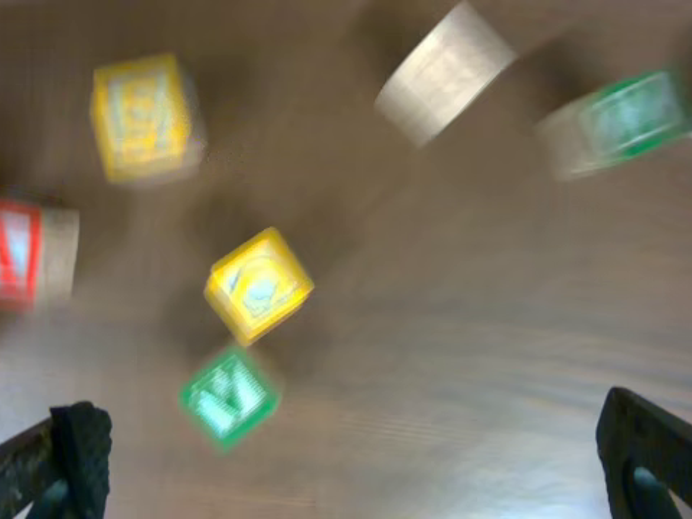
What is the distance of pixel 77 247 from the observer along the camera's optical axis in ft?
0.680

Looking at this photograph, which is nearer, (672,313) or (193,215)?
(193,215)

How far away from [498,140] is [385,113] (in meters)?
0.055

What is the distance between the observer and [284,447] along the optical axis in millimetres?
221

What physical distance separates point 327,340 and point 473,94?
0.124 metres

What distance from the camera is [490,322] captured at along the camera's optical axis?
0.740 feet

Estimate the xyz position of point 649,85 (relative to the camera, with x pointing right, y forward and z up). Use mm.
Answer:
(124, 191, 71)

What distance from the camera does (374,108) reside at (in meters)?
0.214

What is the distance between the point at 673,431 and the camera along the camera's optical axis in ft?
0.230

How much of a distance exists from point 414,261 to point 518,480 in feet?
0.400

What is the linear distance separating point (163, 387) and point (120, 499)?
58 mm

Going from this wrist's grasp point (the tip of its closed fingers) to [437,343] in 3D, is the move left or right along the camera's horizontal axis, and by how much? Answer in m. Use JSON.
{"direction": "right", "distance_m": 0.046}

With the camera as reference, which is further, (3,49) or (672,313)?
(672,313)

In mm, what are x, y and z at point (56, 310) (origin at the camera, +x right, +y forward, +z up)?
(-131, 208, -23)

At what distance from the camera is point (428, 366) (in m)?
0.224

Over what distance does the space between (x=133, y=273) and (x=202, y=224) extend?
1.51 inches

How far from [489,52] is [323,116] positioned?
0.271 ft

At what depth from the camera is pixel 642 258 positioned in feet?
0.753

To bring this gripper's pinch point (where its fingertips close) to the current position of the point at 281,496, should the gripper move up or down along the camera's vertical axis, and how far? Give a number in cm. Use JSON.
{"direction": "down", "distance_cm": 8.0}

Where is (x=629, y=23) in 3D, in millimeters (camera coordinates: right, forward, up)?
(134, 222, 112)

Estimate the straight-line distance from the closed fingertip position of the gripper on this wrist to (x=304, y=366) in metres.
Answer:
0.127

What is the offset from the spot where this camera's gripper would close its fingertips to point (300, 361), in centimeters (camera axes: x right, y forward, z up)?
(-1.9, 12.4, -1.4)

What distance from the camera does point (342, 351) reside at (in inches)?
8.68

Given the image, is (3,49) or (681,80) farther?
(681,80)

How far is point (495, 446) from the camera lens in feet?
0.753
